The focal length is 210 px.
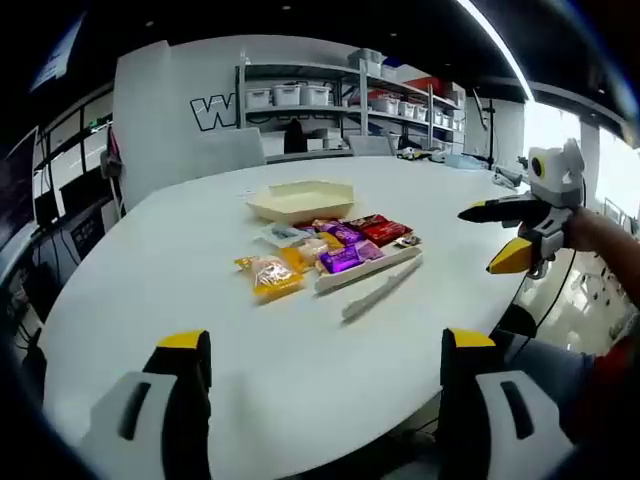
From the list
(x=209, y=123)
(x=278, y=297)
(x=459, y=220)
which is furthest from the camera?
(x=209, y=123)

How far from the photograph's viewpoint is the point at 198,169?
1052 mm

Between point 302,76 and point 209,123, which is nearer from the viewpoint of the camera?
point 209,123

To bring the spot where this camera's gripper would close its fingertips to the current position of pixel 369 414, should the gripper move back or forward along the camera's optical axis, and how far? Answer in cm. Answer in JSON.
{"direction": "back", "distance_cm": 2.8}

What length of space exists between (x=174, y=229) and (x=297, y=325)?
0.36 m

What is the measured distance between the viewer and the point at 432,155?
52.31 inches

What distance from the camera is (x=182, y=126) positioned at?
1.85 metres

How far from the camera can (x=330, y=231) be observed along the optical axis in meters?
0.29

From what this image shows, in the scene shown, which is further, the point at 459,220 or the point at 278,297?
the point at 459,220

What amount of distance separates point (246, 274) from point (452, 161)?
1472 mm

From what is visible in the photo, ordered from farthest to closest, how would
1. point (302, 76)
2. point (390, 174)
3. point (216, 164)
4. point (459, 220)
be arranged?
point (302, 76) → point (216, 164) → point (390, 174) → point (459, 220)

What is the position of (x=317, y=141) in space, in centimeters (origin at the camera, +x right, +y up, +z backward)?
(-8.5, 128.0, -253.2)

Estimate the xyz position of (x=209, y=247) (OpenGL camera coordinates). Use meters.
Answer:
(-0.175, -0.011, -0.289)

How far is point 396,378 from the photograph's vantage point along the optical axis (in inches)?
4.64

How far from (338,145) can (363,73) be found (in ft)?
3.56

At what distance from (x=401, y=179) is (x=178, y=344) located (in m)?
0.74

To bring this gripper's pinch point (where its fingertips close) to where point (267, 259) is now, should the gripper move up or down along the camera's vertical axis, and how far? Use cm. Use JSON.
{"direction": "up", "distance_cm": 2.9}

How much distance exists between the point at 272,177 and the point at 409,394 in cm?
77.7

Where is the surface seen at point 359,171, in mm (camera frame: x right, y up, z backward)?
(144, 279, -820)

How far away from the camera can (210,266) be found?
9.67 inches

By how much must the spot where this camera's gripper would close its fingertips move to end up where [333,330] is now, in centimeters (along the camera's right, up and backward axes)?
(1.0, -2.4, -3.8)

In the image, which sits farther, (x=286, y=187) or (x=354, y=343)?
(x=286, y=187)

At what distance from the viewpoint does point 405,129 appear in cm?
322.7

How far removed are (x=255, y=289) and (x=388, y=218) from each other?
27.1cm

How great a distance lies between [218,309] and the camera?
0.18 metres

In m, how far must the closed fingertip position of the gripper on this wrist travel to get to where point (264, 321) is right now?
0.07

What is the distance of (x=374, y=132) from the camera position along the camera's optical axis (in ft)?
9.69
